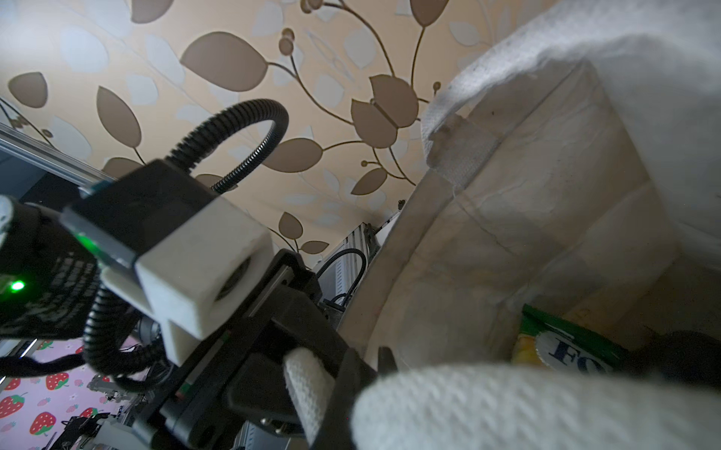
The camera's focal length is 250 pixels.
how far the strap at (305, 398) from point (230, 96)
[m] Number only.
0.589
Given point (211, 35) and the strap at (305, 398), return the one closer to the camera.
strap at (305, 398)
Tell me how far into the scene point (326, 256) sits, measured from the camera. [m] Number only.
0.847
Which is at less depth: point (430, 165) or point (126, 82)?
point (430, 165)
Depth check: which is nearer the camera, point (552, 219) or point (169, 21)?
point (552, 219)
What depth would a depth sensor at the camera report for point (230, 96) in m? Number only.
0.522
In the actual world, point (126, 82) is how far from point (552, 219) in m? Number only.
0.725
